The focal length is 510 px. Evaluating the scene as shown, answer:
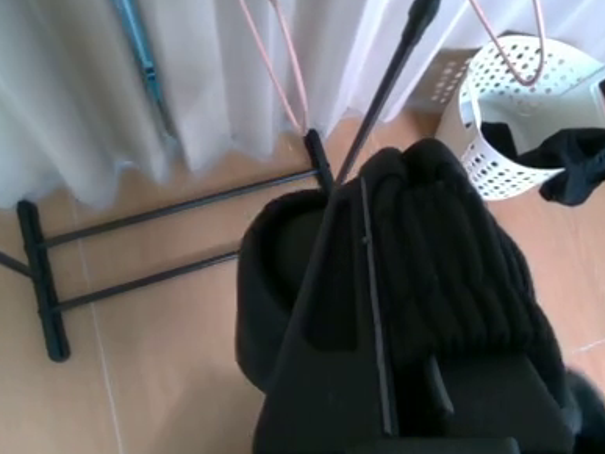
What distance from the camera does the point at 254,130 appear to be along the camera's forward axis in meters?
1.282

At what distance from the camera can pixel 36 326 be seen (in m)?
1.277

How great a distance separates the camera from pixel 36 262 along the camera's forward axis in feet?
4.217

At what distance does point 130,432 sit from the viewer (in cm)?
123.0

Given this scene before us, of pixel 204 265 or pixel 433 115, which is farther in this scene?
pixel 433 115

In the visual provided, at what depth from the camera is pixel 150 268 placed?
1335 mm

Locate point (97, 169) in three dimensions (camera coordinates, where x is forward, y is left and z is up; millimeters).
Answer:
(1236, 473, 134)

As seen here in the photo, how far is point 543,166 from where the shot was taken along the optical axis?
50.70 inches

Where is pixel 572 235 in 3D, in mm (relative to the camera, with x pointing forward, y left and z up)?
(1484, -815, -25)

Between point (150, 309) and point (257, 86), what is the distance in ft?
2.015

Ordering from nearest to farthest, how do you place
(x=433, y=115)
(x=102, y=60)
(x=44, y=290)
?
1. (x=102, y=60)
2. (x=44, y=290)
3. (x=433, y=115)

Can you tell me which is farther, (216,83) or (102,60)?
(216,83)

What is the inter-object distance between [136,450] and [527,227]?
46.92 inches

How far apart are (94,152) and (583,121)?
1.229 meters

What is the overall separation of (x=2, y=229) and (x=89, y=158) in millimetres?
342

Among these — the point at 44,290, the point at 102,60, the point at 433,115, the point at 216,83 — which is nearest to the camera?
the point at 102,60

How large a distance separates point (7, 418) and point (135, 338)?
0.314m

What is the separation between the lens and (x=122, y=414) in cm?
124.1

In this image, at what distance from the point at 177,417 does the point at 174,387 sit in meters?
0.068

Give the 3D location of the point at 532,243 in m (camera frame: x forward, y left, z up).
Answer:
(1.464, -0.678, -0.048)

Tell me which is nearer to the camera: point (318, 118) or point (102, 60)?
point (102, 60)

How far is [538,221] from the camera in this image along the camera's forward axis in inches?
58.55

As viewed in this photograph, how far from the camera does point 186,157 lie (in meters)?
1.243
